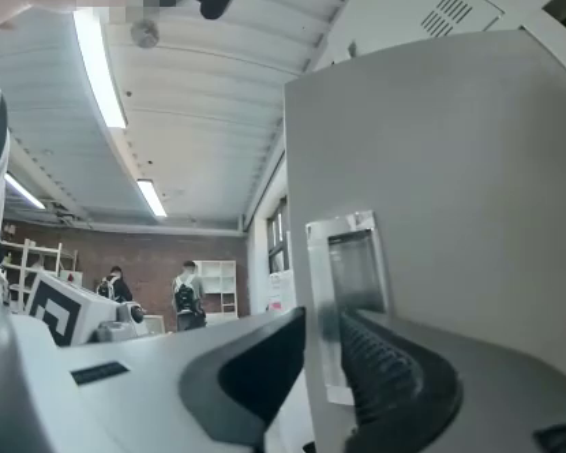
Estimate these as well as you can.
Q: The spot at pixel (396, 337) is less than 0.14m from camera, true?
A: yes
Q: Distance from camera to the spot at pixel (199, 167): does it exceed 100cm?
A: yes
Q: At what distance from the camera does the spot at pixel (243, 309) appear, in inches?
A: 168.8in
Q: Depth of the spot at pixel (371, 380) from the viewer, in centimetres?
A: 7.3cm
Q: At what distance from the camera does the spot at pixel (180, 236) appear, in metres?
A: 4.568m
